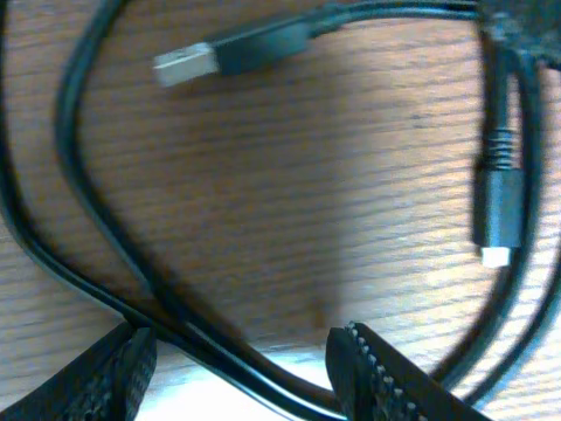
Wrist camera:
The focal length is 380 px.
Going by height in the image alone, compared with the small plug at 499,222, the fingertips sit lower.
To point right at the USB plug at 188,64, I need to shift 1 cm left and 6 cm up.
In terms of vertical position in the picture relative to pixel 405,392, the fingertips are further up.
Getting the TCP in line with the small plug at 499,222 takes 7 cm right and 2 cm up.
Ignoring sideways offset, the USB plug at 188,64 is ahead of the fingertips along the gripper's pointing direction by 3 cm.
